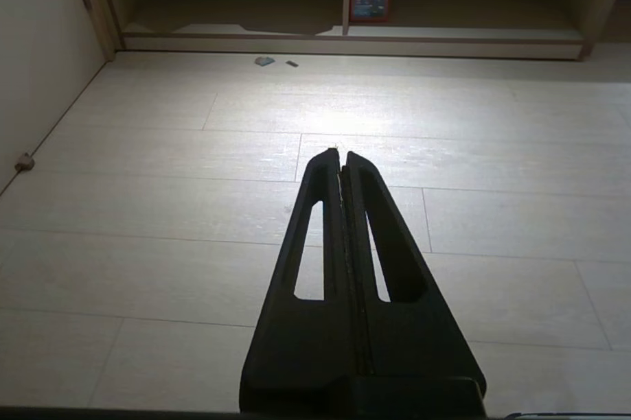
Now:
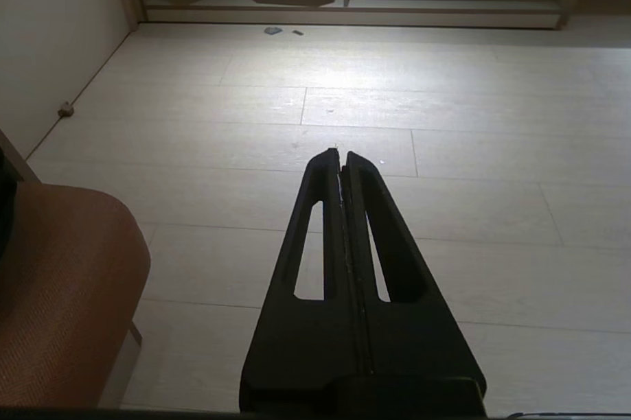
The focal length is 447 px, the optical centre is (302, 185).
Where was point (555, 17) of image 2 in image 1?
[577, 48]
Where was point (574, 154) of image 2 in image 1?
[612, 221]
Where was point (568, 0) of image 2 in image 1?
[592, 29]
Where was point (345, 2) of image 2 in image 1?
[344, 29]
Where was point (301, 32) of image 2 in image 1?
[296, 63]
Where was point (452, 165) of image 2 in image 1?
[472, 236]
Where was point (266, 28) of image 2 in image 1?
[256, 58]
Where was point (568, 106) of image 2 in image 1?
[599, 158]
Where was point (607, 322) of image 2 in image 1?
out of view
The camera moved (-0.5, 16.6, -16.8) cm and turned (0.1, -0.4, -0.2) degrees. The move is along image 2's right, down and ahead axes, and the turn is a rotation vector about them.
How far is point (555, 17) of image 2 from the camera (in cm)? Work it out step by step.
Match in image 1: (577, 48)
Lens distortion: small
Without the rotation = (577, 48) rotated by (-0.1, 0.4, 0.2) degrees = (582, 49)
Parallax in y = 49 - 17 = 32 px
Pixels from centre = 49 - 185 = -136 px
Depth = (focal length · move down - pixels from centre · move ahead) / parallax = (447 · 16.6 - (-136) · (-16.8)) / 32 = (7420.2 - 2284.8) / 32 = 5135.4 / 32 = 160.5 cm
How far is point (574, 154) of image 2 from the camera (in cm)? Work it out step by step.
Match in image 1: (612, 221)
Lens distortion: small
Without the rotation = (612, 221) rotated by (-0.1, 0.4, 0.2) degrees = (617, 223)
Parallax in y = 223 - 154 = 69 px
Pixels from centre = 223 - 185 = 38 px
Depth = (focal length · move down - pixels from centre · move ahead) / parallax = (447 · 16.6 - 38 · (-16.8)) / 69 = (7420.2 - (-638.4)) / 69 = 8058.6 / 69 = 116.8 cm
